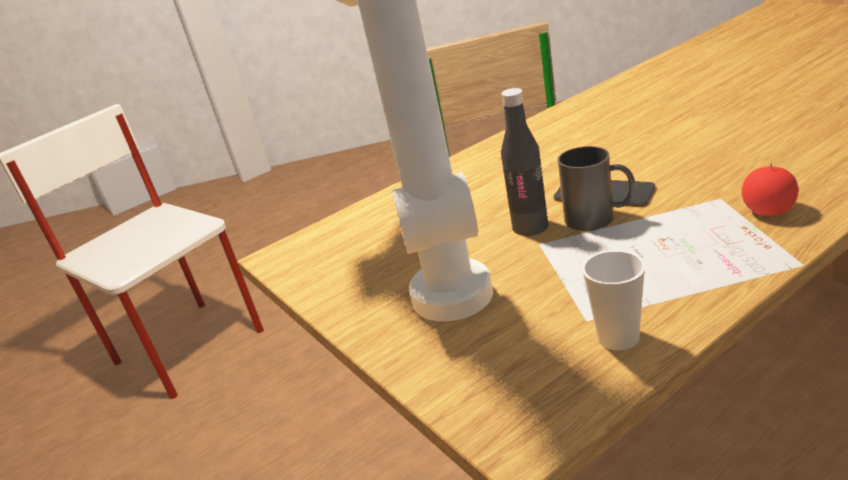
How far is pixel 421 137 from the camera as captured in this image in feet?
2.829

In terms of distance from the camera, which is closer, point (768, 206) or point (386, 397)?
point (386, 397)

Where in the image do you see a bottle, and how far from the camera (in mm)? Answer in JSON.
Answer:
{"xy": [522, 169], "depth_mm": 1054}

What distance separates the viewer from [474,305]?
950 millimetres

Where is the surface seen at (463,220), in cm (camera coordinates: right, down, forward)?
(5.1, -2.5, 89.6)

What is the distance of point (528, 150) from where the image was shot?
104.4 centimetres

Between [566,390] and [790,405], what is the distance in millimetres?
1278

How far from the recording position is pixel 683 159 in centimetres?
123.4

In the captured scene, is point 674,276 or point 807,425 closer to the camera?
point 674,276

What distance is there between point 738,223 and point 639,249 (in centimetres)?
15.4

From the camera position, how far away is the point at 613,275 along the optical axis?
0.852 m

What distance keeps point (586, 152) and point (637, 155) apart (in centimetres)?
22.6

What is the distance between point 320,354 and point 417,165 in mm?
1597

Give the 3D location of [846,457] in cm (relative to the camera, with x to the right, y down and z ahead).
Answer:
(98.8, 50.9, 162.3)

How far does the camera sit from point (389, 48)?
2.699ft

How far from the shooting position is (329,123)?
3.880m

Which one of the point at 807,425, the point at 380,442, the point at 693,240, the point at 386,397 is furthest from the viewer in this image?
the point at 380,442

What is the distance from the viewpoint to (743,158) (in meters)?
1.194
